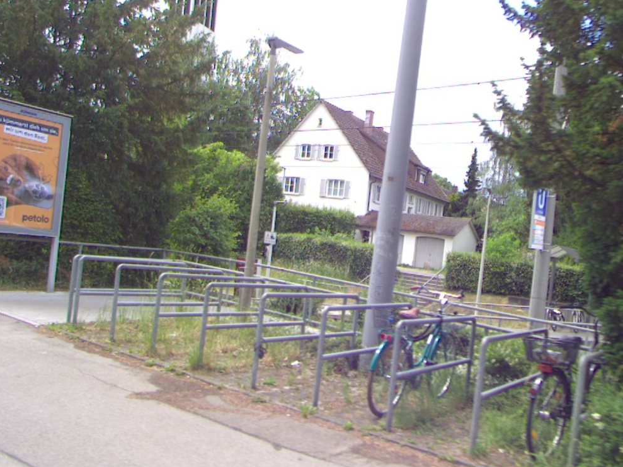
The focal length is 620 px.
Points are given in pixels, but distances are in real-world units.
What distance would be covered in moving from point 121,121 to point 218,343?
17.3 ft

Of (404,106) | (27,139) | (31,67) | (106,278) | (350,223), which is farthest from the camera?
(350,223)

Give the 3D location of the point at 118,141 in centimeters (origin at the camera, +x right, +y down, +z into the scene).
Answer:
(-356, -163, 1201)

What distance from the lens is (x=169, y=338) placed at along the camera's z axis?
7.40m

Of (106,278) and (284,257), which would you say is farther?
(284,257)

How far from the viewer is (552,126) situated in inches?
181

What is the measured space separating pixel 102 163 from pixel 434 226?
3457 cm

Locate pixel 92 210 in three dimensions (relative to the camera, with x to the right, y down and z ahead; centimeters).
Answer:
(-400, -39, 1185)

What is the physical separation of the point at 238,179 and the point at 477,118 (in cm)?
3045

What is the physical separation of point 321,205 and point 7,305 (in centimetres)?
4131

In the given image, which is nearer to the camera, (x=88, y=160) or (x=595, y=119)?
(x=595, y=119)

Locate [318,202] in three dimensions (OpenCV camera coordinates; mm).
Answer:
(636, -2349, 50341)

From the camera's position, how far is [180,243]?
14553 millimetres

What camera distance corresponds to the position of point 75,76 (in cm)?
1110

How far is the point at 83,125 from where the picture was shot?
11.2 meters

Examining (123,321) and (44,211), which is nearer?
(123,321)

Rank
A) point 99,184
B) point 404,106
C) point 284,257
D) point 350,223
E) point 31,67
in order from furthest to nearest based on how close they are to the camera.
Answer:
point 350,223
point 284,257
point 99,184
point 31,67
point 404,106

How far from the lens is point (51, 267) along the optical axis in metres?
10.9

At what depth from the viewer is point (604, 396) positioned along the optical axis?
566 centimetres

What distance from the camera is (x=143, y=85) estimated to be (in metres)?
12.6

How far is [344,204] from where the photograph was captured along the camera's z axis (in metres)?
49.0

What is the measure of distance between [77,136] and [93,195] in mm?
1062

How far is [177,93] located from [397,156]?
746cm
